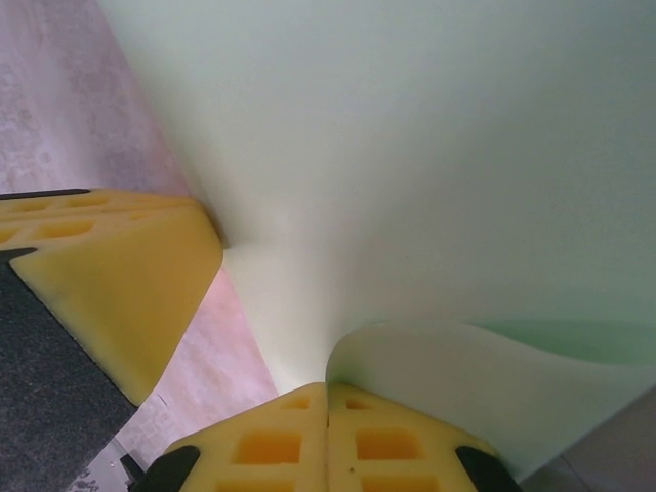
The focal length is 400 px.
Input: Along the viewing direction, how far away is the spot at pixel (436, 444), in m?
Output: 0.064 m
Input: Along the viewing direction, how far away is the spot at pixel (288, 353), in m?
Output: 0.100 m
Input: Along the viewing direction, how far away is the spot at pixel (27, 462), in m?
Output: 0.061 m
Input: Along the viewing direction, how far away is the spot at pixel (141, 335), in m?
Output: 0.072 m
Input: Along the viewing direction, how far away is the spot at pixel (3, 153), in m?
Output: 0.248 m
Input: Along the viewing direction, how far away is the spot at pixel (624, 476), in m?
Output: 0.052 m
